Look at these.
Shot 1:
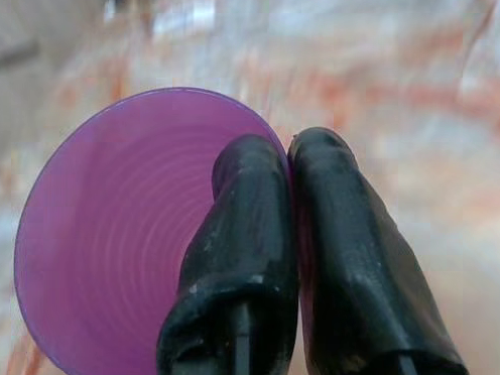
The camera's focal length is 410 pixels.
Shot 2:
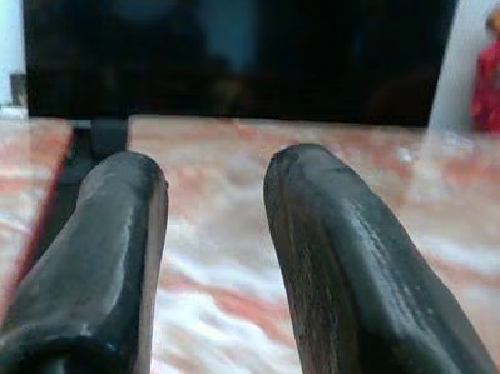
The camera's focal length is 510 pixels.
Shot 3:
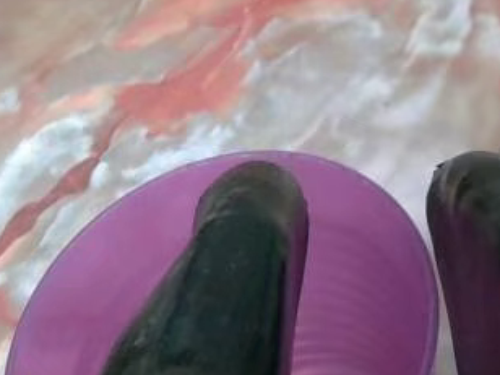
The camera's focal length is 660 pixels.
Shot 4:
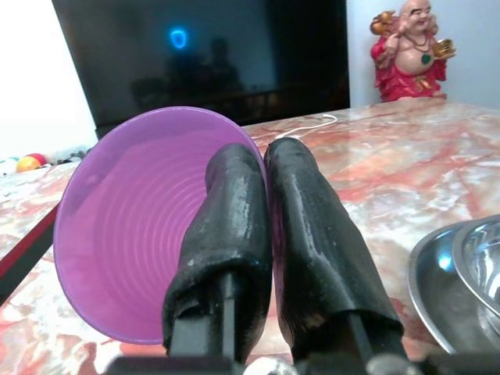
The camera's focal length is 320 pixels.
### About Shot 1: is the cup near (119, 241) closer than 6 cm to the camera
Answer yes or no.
no

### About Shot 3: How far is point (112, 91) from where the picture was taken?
~31.4 cm

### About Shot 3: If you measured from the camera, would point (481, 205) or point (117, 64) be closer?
point (481, 205)

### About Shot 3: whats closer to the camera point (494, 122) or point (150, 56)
point (494, 122)

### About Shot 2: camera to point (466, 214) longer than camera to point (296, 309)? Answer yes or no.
yes

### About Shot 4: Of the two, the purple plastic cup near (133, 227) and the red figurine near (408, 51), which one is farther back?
the red figurine

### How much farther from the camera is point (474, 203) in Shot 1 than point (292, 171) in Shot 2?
11.9 cm

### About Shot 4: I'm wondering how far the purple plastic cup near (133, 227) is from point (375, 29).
~140.4 cm

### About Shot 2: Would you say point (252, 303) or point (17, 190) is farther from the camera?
point (17, 190)

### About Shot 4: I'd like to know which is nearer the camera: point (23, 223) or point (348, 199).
point (348, 199)

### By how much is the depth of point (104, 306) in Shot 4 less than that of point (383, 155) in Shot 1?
16.2 cm

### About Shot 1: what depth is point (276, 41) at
~45.5 cm

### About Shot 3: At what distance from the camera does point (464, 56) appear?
~25.4 cm

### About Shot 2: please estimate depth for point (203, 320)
~28.8 cm

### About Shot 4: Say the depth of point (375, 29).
~124.9 cm

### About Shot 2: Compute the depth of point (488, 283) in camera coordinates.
~38.2 cm

